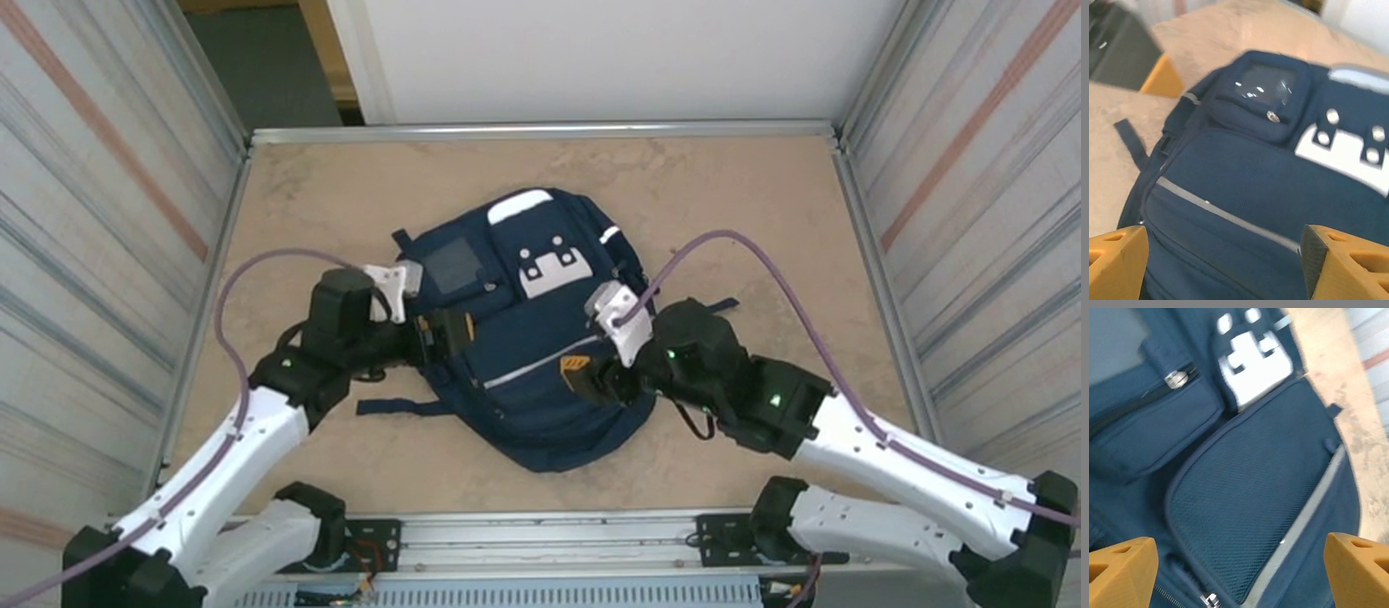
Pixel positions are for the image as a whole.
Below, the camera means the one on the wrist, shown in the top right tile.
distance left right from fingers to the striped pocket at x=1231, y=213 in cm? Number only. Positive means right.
+0.6
